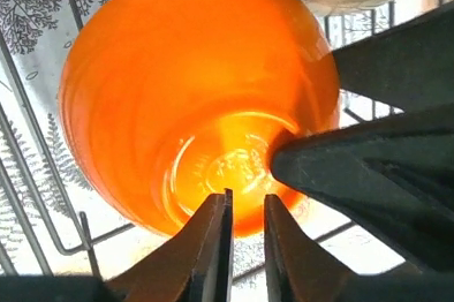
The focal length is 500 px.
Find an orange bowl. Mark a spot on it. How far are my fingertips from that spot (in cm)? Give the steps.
Where the fingertips would meet: pixel (245, 198), depth ≈ 14.9 cm
Orange bowl: pixel (201, 77), depth ≈ 15.5 cm
Forward = object depth - fingertip depth = 15.5 - 14.9 = 0.6 cm
Right of the fingertips ≈ -1.4 cm
Down from the fingertips ≈ -3.7 cm
Distance = √(forward² + right² + down²) = √(0.6² + (-1.4)² + (-3.7)²) = 4.0 cm
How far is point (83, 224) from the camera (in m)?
0.268
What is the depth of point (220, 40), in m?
0.158
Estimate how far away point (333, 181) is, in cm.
16.3
